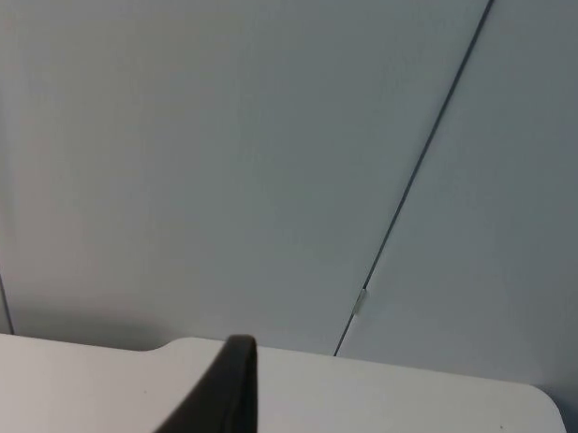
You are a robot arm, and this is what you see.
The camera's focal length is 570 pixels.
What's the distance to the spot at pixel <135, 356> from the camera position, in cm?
68 centimeters

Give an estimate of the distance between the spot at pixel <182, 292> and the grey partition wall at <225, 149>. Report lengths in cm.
22 centimeters

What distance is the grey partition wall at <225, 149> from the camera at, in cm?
52 centimeters

